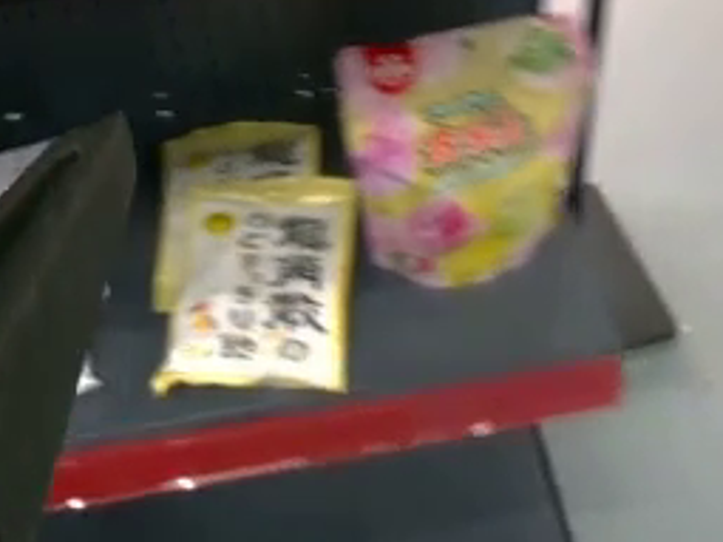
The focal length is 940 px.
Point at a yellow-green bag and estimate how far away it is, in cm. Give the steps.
Location: (469, 146)
Opposite edges: (356, 177), (576, 135)
Size in pixels = sqrt((576 - 356)**2 + (177 - 135)**2) = 224 px
Real size ~ 16.2 cm
Depth = focal length * real size / size in pixels = 940 * 16.2 / 224 = 68.0 cm
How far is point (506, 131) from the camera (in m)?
0.655
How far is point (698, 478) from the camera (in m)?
1.230
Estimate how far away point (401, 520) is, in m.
1.029
